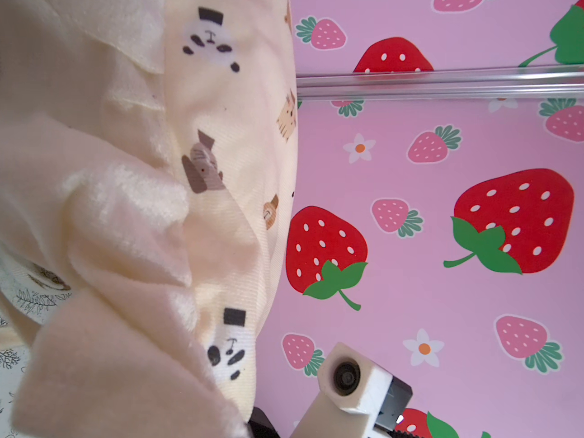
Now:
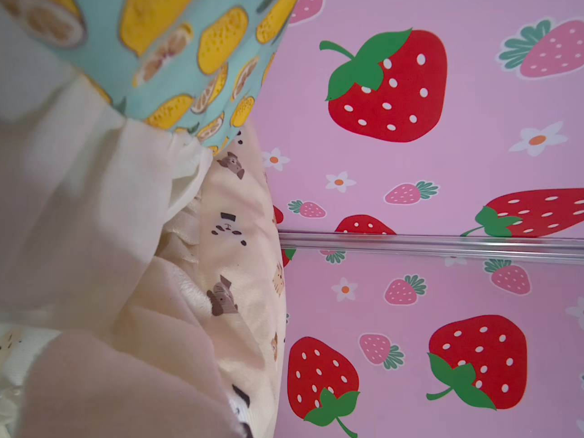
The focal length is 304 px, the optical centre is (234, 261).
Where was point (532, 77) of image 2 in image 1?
out of view
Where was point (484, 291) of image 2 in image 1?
[533, 140]
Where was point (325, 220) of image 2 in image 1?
[343, 53]
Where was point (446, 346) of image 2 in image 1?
[475, 208]
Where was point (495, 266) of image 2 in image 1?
[554, 107]
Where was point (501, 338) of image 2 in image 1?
[544, 196]
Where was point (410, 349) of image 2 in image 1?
[431, 213]
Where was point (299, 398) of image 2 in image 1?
[299, 272]
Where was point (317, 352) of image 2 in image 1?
[322, 222]
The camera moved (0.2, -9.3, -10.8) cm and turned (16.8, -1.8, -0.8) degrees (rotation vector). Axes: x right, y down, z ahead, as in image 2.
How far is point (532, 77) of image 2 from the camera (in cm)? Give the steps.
Same point in image 1: out of view, so can't triangulate
Estimated depth ≈ 39.0 cm
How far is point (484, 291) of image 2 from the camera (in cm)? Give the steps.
Same point in image 1: (533, 140)
Lens distortion: small, but non-square pixels can throw off triangulation
Estimated depth ≈ 66.1 cm
